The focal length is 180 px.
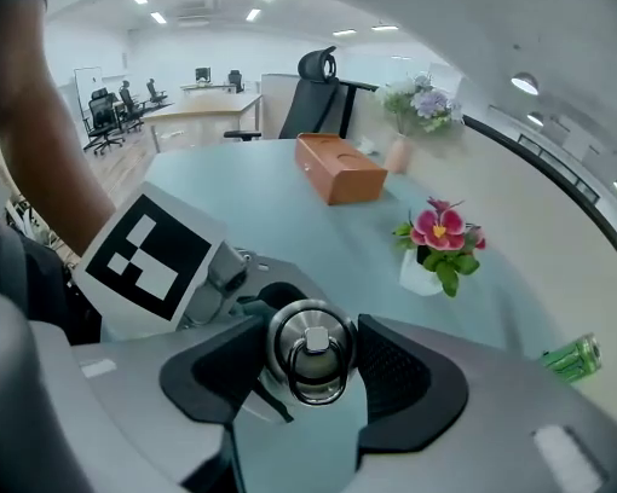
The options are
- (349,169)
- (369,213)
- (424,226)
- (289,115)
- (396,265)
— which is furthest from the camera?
(289,115)

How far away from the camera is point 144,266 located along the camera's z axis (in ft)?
0.26

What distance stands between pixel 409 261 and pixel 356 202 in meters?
0.21

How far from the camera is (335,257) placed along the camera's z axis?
0.30 metres

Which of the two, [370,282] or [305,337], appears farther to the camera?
[370,282]

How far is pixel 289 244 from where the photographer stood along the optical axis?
0.30 metres

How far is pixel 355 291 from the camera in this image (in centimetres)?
26.2

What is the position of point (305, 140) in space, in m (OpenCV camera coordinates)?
(-0.010, -0.295, 0.457)

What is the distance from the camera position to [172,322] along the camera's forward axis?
0.274 ft

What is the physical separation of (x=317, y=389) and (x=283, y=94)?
1.83 meters

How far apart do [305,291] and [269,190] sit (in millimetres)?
303

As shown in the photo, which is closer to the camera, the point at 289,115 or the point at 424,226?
the point at 424,226

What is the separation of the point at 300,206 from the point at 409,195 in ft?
1.12

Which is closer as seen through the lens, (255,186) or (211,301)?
(211,301)

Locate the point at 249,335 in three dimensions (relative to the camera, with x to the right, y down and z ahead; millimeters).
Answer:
(-32, 49, 94)

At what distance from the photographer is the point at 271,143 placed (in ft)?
1.95

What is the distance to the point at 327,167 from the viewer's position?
14.26 inches

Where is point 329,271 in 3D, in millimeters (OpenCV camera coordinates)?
(33, 39, 281)

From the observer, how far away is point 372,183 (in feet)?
1.28

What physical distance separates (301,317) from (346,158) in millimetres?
405

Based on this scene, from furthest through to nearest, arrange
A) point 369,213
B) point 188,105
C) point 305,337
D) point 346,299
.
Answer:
point 188,105, point 369,213, point 346,299, point 305,337

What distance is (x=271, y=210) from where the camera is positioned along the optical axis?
354 mm

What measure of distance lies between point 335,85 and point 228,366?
2.878ft
